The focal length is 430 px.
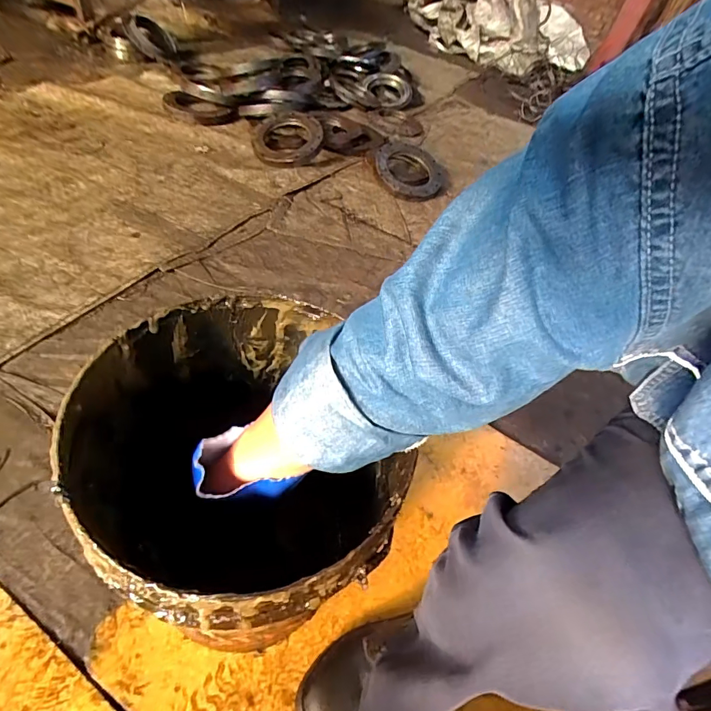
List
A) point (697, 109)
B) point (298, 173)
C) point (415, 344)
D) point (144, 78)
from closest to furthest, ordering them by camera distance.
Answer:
point (697, 109), point (415, 344), point (298, 173), point (144, 78)

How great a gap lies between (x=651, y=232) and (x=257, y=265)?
0.917 meters

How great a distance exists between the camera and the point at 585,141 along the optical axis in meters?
0.150

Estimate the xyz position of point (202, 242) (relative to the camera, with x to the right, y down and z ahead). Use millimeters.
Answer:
(-359, -266, 1010)

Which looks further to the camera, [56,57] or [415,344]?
[56,57]

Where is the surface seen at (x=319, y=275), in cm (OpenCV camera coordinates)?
(-8.4, -18.8, 100.4)

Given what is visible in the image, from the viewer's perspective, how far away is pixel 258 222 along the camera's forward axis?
3.497 feet

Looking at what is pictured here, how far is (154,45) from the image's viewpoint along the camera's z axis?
58.40 inches

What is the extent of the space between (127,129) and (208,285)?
698 millimetres

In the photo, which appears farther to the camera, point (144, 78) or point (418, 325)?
point (144, 78)

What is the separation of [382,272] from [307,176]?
36.8 centimetres

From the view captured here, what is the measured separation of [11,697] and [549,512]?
2.070 feet

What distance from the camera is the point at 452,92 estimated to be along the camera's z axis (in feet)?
5.535

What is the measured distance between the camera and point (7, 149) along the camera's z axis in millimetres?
1213

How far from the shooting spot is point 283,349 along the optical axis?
0.514m

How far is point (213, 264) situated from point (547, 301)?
0.907 metres

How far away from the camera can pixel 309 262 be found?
102.3 cm

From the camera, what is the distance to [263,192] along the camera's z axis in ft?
3.696

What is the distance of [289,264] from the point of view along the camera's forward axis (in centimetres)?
100.9

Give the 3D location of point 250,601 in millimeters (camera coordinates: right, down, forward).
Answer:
(-68, 158, 276)

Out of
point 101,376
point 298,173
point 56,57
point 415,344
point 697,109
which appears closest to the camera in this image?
point 697,109

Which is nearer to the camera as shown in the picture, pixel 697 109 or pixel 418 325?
pixel 697 109

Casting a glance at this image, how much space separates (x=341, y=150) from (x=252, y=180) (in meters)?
0.286
